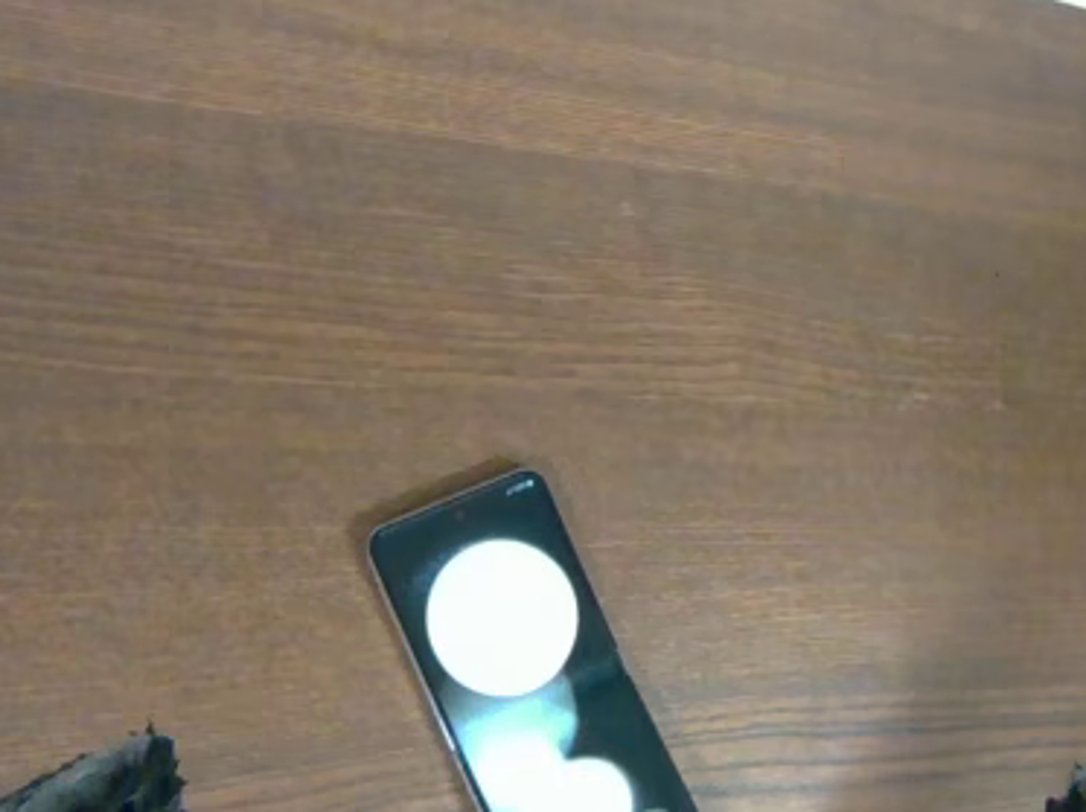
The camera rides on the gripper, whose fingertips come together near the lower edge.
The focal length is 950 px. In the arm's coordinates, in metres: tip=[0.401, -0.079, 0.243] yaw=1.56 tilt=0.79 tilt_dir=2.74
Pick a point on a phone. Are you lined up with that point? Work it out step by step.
Phone: pixel (548, 726)
Where the gripper would land, going straight down: (362, 744)
Gap right in the image ~ 0.064 m
Gap up in the image ~ 0.007 m
Image right, in the arm's axes = (cos(yaw), sin(yaw)) = (cos(1.56), sin(1.56)) = (0.011, 1.000)
Image up, in the arm's axes = (-sin(yaw), cos(yaw)) = (-1.000, 0.011)
Move = gap right * image right + gap up * image up = 0.064 * (0.011, 1.000) + 0.007 * (-1.000, 0.011) = (-0.006, 0.064) m
Target = tip + move = (0.401, -0.079) + (-0.006, 0.064) = (0.395, -0.015) m
Length of the move = sqrt((-0.006)**2 + 0.064**2) = 0.064 m
Lined up (within 0.02 m)? 0.064 >= 0.02, so no
